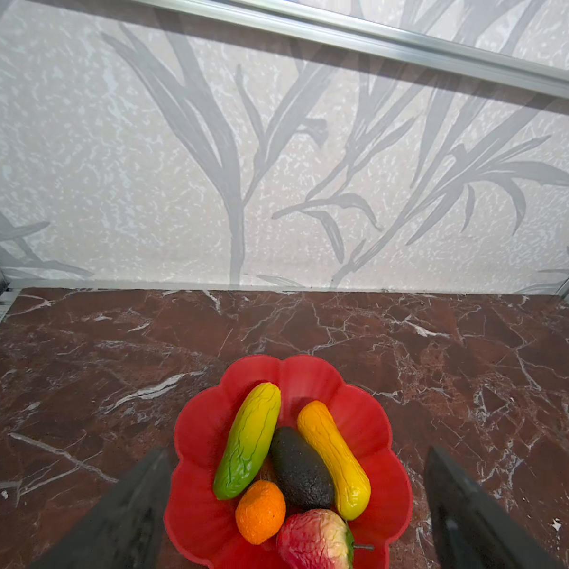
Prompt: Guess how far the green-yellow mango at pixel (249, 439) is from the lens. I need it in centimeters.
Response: Approximately 34.5 centimeters.

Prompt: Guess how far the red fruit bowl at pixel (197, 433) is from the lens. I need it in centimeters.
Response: Approximately 35.4 centimeters.

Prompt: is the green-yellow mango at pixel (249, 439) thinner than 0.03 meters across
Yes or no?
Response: No

